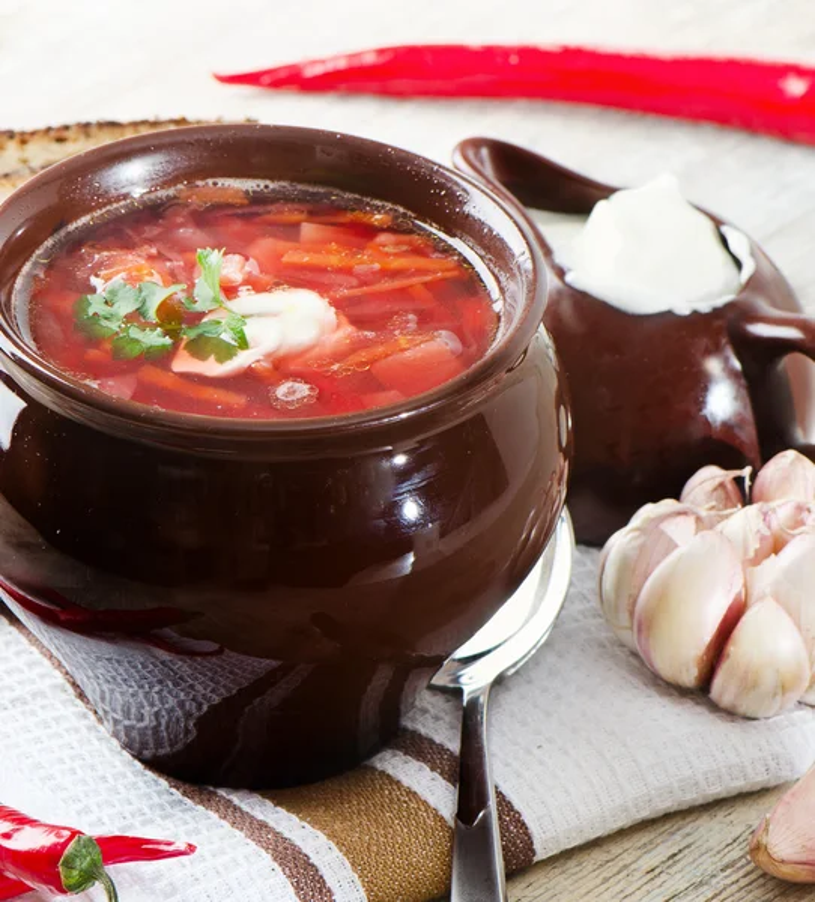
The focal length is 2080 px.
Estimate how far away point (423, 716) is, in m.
0.47
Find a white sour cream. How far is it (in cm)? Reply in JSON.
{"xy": [656, 253], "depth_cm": 50.8}
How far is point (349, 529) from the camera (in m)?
0.39
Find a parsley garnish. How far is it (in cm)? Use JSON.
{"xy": [154, 334], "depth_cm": 42.3}
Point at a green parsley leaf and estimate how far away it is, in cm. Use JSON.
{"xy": [107, 308], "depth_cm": 42.8}
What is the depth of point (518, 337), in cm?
41.1
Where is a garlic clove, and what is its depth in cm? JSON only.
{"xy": [690, 609], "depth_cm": 45.8}
